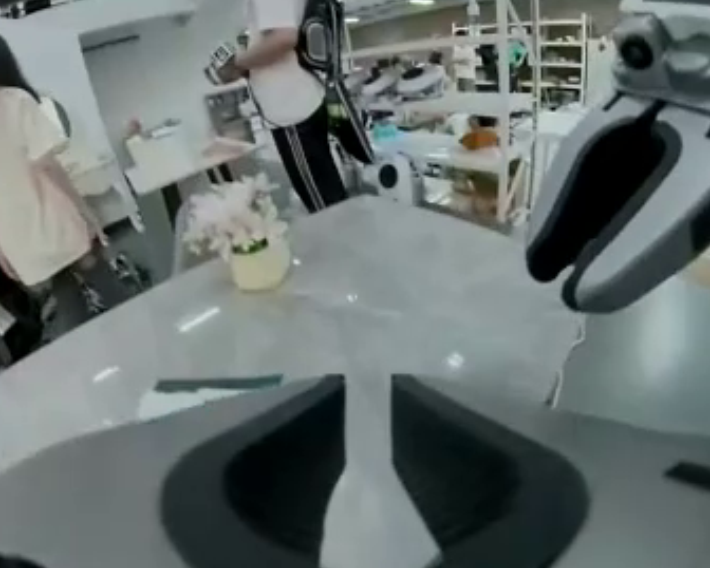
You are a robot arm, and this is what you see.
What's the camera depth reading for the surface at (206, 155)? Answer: 1562mm
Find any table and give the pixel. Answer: (394, 273)
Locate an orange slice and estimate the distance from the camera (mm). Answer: I can't answer that: there isn't an orange slice in the photo.
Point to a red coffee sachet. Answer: I can't see the red coffee sachet here.
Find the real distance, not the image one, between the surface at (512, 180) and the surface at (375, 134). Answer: 1488mm
